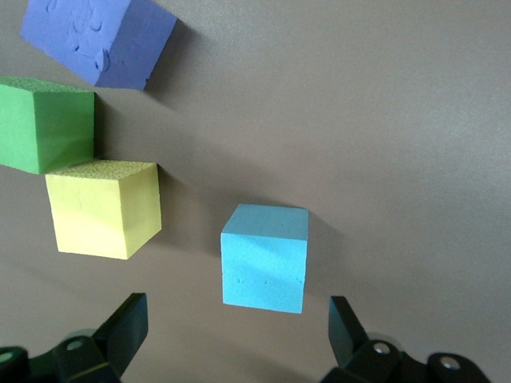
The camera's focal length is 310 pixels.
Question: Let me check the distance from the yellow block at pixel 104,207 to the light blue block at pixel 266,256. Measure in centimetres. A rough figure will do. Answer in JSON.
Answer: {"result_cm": 12}

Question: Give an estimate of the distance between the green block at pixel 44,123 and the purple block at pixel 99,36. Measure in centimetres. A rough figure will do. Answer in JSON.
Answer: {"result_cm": 8}

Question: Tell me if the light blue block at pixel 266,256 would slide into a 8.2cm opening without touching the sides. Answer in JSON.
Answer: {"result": true}

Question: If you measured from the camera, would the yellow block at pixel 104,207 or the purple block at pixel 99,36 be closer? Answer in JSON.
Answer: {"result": "purple block"}

